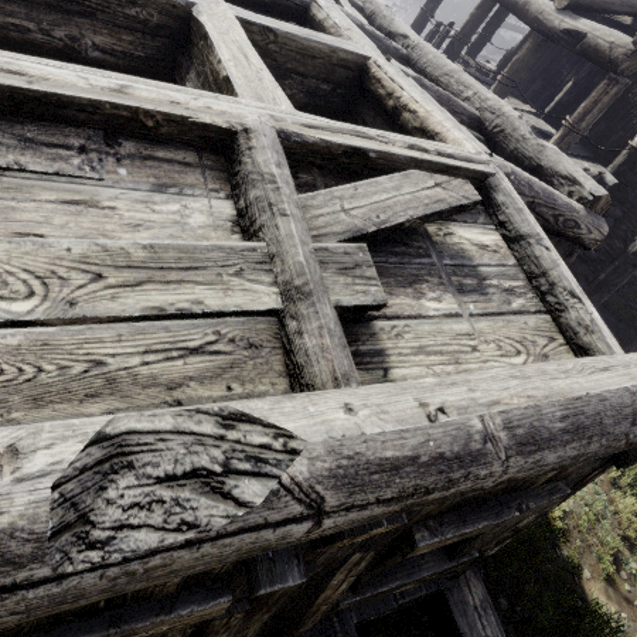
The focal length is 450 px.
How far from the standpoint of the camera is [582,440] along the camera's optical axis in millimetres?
2351

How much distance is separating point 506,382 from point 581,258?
10335 millimetres

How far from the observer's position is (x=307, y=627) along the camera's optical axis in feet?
11.4

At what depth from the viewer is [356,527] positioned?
73.6 inches

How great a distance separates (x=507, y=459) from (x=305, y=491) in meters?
1.00

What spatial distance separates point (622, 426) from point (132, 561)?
2.43 m

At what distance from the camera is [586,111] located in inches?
339

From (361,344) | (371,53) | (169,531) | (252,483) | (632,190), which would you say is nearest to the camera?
(169,531)

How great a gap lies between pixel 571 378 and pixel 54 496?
92.4 inches

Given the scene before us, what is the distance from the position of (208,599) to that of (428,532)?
1241 millimetres

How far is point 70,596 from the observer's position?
1.29 metres

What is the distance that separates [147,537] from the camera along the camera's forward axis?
53.9 inches

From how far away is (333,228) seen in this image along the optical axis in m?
2.77

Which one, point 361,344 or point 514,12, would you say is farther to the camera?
point 514,12

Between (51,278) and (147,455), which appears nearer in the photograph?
(147,455)

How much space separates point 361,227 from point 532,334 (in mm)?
1438

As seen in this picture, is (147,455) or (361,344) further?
(361,344)

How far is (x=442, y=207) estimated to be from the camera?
3.11 metres

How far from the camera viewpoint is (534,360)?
3.09 meters

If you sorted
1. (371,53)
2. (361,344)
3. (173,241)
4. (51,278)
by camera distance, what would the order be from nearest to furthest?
(51,278) → (173,241) → (361,344) → (371,53)

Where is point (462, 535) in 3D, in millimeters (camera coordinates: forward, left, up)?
(2758, -821, -1244)

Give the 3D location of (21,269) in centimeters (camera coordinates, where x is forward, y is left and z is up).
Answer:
(184, 125, 21)

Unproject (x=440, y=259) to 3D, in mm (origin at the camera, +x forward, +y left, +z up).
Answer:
(3207, -851, 423)
